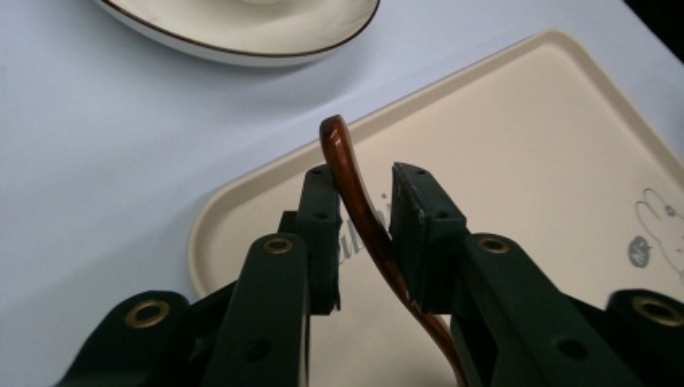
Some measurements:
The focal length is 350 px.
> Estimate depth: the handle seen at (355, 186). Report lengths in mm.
94 mm.
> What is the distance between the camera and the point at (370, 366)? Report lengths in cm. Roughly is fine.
16 cm from the camera.
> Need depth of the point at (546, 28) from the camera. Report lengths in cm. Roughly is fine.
It's roughly 34 cm from the lens.
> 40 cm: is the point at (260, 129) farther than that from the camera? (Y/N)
N
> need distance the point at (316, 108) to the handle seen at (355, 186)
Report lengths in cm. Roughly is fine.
Best guess: 12 cm.
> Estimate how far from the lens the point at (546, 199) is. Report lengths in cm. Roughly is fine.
24 cm or so.
